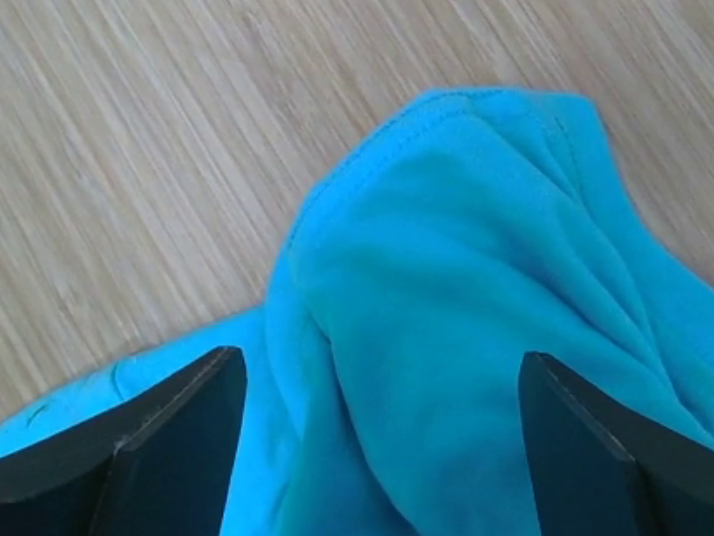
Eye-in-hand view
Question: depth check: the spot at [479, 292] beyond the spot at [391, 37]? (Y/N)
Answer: N

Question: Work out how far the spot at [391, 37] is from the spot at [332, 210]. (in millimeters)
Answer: 58 mm

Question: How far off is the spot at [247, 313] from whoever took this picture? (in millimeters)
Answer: 197 mm

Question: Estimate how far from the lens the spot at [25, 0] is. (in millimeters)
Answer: 215 mm

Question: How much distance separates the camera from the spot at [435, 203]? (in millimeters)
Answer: 167 mm

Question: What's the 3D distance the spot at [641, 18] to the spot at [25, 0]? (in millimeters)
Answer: 182 mm

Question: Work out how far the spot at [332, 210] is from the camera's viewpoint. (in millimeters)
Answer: 171 mm

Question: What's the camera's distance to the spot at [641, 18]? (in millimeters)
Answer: 183 mm

